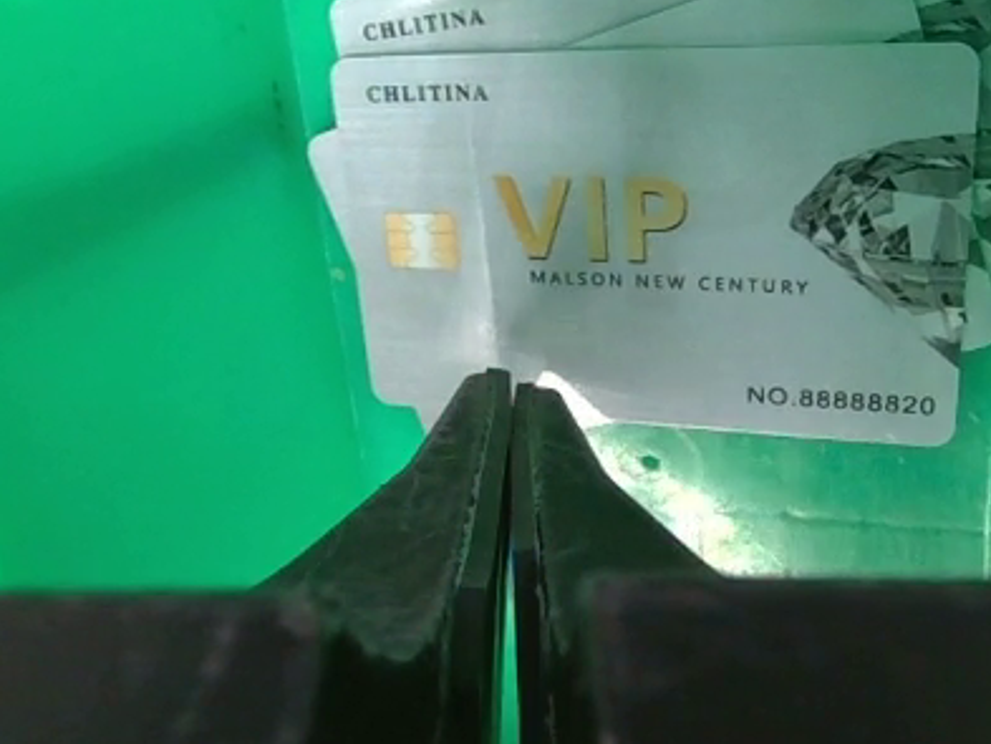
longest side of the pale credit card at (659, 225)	8.8 cm.
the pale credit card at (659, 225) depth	14.8 cm.
